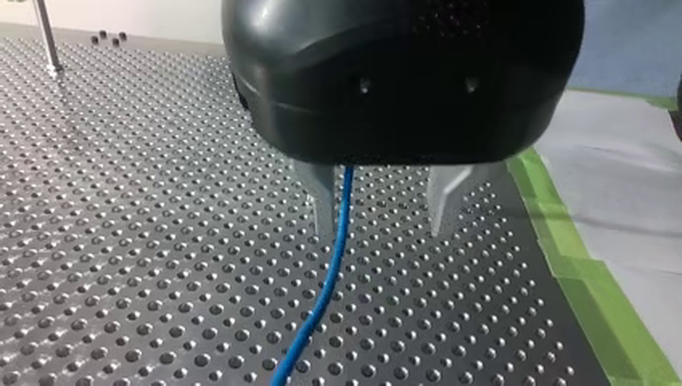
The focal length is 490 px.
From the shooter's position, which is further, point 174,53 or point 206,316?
point 174,53

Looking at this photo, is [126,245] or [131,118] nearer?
[126,245]

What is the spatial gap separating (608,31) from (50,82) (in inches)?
36.82

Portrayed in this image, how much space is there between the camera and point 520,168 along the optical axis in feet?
1.749

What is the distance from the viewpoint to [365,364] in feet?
0.994

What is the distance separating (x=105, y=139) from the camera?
49.0 centimetres

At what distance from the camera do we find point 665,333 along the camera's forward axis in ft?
1.156

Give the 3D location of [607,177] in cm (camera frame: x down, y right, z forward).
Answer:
(-3.4, 29.0, 54.7)

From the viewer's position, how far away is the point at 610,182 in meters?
0.538

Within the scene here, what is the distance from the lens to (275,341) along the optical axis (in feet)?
1.031

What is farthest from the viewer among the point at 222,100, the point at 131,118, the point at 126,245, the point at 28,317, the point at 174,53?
the point at 174,53

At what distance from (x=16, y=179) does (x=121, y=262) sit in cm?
15.3

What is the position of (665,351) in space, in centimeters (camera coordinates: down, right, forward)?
(9.9, 22.0, 33.8)

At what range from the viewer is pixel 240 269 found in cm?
35.9

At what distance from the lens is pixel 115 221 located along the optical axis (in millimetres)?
389

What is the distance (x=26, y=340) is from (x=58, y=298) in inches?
1.44

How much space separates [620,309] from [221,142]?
0.392 m
